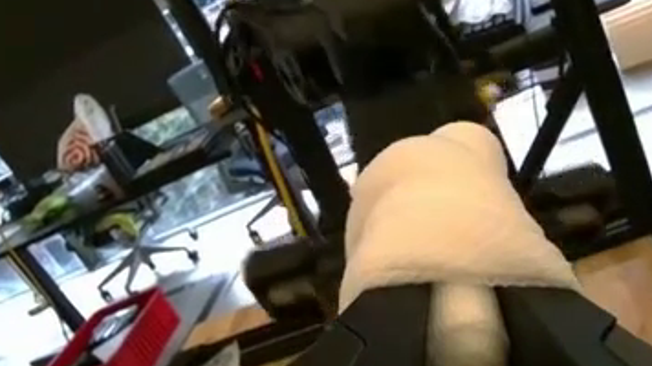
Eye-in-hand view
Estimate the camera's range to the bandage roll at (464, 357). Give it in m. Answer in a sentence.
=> In this image, the depth of the bandage roll at (464, 357) is roughly 0.08 meters.
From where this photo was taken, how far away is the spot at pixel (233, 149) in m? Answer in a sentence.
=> The spot at pixel (233, 149) lies at roughly 2.17 meters from the camera.
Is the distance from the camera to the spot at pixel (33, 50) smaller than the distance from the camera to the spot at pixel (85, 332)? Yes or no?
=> no
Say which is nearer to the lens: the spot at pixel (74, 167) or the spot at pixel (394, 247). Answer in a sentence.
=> Looking at the spot at pixel (74, 167) and the spot at pixel (394, 247), the camera sits closer to the spot at pixel (394, 247).
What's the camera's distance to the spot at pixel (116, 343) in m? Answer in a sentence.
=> From the viewpoint of this photo, the spot at pixel (116, 343) is 2.66 meters away.
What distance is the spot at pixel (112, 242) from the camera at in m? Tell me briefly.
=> The spot at pixel (112, 242) sits 3.67 meters from the camera.
